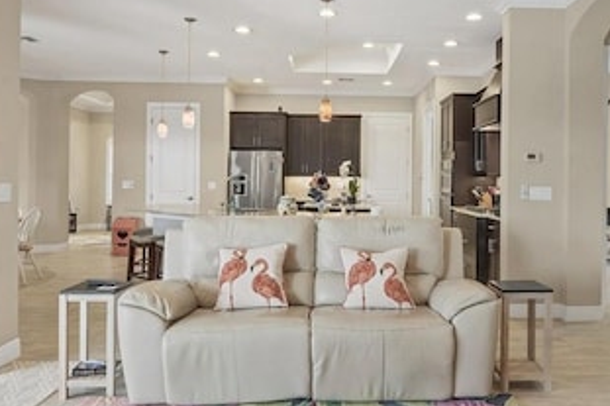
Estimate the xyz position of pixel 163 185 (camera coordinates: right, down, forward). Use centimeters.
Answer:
(-221, -31, 928)

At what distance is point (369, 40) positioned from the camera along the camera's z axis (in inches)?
253

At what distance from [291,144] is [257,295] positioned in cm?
686

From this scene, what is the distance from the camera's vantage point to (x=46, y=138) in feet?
30.2

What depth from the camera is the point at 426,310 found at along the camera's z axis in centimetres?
337

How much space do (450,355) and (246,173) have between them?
7099 millimetres

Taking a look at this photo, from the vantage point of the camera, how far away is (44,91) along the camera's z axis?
30.6 feet

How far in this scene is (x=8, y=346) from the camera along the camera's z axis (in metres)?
4.00

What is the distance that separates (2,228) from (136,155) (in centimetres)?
544

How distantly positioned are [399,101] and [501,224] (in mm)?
5471

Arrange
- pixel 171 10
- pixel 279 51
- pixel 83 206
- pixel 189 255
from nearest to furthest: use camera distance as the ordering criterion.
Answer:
pixel 189 255, pixel 171 10, pixel 279 51, pixel 83 206

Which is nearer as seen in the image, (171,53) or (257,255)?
(257,255)

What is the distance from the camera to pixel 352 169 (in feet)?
33.2

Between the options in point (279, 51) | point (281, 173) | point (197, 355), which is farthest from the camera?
point (281, 173)

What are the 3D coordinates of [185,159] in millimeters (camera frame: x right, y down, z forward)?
(-1866, -715, 9209)

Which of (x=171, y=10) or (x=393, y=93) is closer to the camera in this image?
(x=171, y=10)

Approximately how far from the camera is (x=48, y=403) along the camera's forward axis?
3.33m

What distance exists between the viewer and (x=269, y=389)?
315cm

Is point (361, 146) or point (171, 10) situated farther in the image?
point (361, 146)

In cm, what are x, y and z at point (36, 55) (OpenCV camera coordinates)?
(-354, -199, 781)

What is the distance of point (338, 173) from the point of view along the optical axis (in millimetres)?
10124

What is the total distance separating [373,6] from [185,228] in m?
2.83

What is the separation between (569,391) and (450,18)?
362 cm
